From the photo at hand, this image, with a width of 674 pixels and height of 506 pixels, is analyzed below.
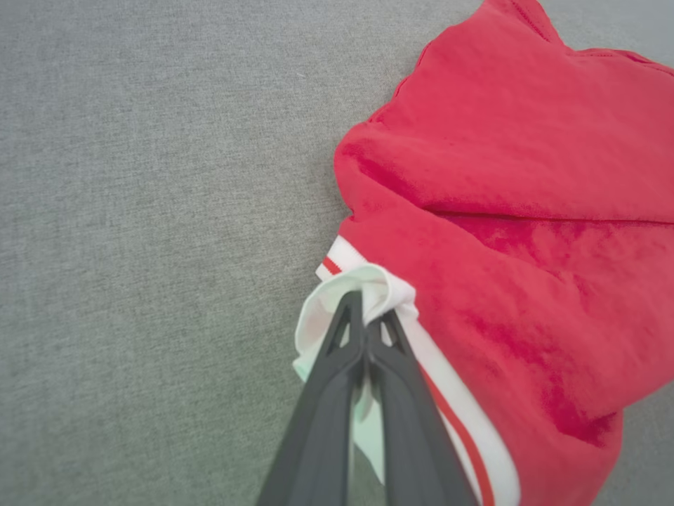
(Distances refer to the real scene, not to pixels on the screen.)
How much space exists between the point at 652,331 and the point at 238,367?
0.610 feet

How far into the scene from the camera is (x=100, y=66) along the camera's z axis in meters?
0.200

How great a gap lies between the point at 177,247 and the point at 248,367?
0.060 meters

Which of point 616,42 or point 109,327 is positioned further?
point 616,42

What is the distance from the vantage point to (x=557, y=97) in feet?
0.698

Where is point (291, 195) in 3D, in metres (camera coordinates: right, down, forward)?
(-0.022, -0.028, 0.174)

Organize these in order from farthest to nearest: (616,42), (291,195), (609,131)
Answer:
1. (616,42)
2. (609,131)
3. (291,195)

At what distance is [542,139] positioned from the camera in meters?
0.194

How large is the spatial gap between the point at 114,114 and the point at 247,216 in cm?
9.2

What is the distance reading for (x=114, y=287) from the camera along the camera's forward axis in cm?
15.1

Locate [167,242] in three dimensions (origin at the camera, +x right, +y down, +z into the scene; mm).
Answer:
(-73, -5, 159)

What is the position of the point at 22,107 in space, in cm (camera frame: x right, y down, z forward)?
(-16.0, -7.4, 18.4)

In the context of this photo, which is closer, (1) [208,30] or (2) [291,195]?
(2) [291,195]

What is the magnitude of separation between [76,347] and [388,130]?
16.7 cm

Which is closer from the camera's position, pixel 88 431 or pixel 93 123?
pixel 88 431

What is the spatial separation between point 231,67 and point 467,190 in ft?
0.503

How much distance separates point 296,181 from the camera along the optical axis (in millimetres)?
177

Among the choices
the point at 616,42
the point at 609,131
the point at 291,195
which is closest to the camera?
the point at 291,195

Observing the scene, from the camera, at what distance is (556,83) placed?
21.7 centimetres

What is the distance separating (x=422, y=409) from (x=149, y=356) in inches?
4.75

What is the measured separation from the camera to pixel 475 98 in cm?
20.3

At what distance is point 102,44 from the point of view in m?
0.209

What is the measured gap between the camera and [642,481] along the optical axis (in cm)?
15.2
